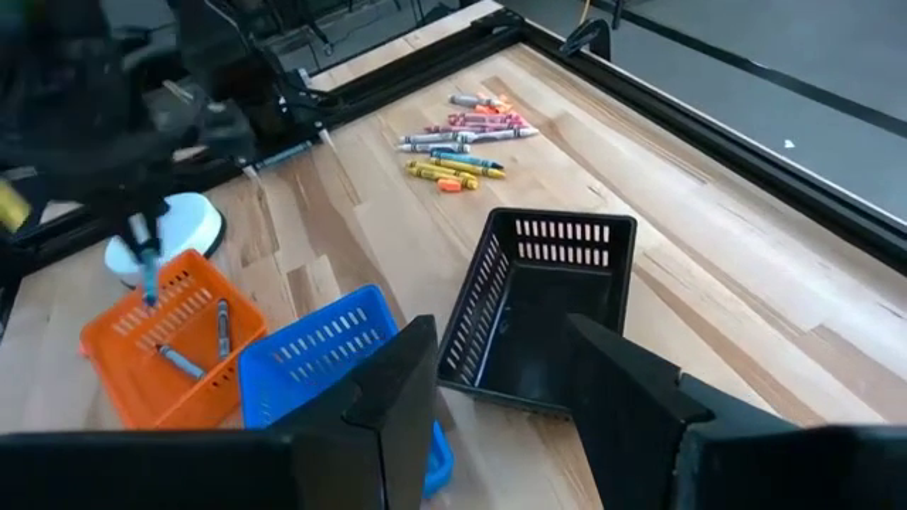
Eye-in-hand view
1. Could you tell me the side and height adjustment to line the gripper up with the orange basket at column 163, row 340?
[A] right by 29.5 centimeters, down by 17.3 centimeters [B] right by 29.5 centimeters, up by 17.3 centimeters [C] left by 29.5 centimeters, down by 17.3 centimeters [D] left by 29.5 centimeters, up by 17.3 centimeters
C
2. Estimate the camera's range to the black basket at column 546, row 305.
[A] 36.6 centimeters [B] 24.5 centimeters
A
3. In which direction and by how much should the end effector translate sideways to align with the black basket at column 546, row 305?
[A] left by 5.6 centimeters [B] right by 5.6 centimeters
B
4. how much further forward from the jaw tips to the orange basket at column 163, row 340
[A] 51.0 centimeters [B] 93.3 centimeters [C] 27.9 centimeters [D] 15.3 centimeters
C
